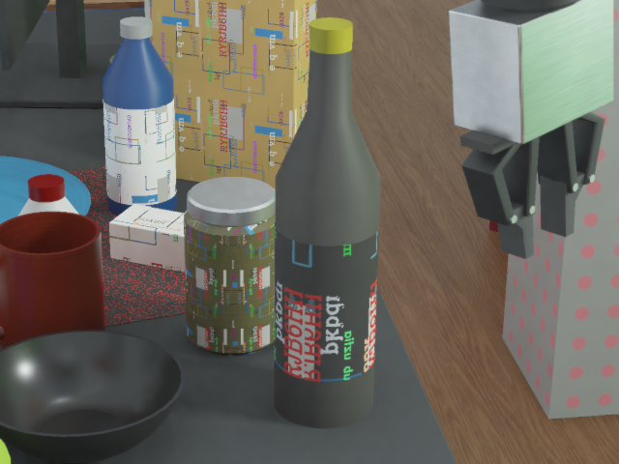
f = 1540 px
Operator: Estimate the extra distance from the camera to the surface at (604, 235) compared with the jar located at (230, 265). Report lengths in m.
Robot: 1.29 metres
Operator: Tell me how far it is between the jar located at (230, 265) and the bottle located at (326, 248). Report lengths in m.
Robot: 0.14 metres
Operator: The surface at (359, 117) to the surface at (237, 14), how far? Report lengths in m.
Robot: 2.52 metres
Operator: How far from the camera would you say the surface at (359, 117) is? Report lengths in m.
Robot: 4.00 metres
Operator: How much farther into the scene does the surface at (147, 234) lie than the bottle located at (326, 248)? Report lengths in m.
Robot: 0.30 metres
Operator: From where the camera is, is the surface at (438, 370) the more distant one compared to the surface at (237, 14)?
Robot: Yes
